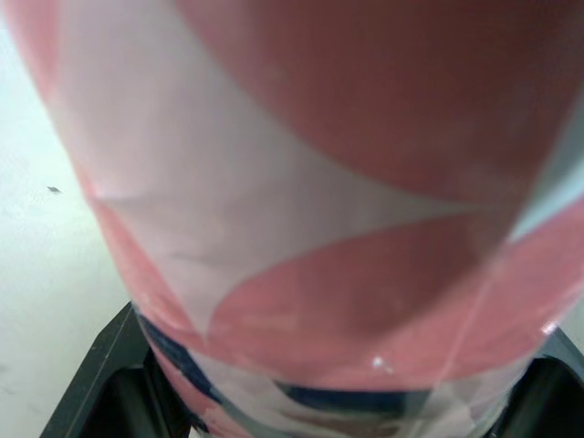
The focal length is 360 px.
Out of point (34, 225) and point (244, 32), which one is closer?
point (244, 32)

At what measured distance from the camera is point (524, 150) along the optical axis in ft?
0.207

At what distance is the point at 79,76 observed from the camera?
0.197ft

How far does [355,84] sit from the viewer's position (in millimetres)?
51

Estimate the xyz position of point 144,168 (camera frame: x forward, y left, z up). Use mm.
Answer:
(63, 26, 8)

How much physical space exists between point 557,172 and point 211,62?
7.1 cm

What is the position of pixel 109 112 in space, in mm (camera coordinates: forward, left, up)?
(60, 31, 18)

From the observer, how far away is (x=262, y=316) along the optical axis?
0.166ft

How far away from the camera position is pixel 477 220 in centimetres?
6.6

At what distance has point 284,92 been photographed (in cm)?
5.2

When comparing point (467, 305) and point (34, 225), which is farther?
point (34, 225)

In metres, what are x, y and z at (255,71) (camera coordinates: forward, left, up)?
(0.051, 0.005, 0.021)

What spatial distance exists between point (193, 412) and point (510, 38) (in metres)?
0.080

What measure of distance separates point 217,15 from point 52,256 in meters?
0.098

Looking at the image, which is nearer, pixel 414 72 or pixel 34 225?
pixel 414 72

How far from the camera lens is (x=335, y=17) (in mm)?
47

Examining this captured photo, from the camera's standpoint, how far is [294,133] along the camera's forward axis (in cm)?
5.4

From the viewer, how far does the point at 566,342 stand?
0.059 metres

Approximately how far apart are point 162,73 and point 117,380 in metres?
0.052
